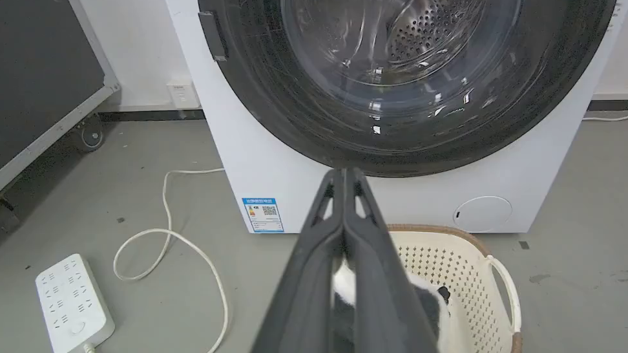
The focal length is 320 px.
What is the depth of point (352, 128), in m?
0.482
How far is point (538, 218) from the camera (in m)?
0.725
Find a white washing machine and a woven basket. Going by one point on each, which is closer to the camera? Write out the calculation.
White washing machine: pixel (397, 52), depth ~ 48.1 cm
Woven basket: pixel (442, 253), depth ~ 55.0 cm
Compare the depths: 48.1 < 55.0
Answer: white washing machine
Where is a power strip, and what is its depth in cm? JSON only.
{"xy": [75, 311], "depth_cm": 58.3}
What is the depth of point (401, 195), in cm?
60.1
